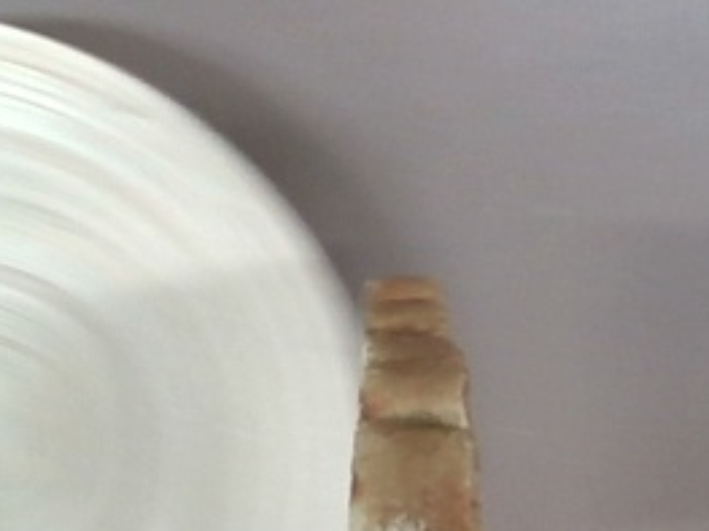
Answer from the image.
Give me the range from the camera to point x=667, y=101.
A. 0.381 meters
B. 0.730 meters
A
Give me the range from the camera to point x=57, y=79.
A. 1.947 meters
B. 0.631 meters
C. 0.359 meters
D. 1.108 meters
C
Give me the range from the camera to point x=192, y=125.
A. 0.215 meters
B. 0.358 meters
B
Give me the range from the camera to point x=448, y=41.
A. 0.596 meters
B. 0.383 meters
B
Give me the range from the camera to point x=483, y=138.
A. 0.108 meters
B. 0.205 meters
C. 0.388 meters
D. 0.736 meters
C
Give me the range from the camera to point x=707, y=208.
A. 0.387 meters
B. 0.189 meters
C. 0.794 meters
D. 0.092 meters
A
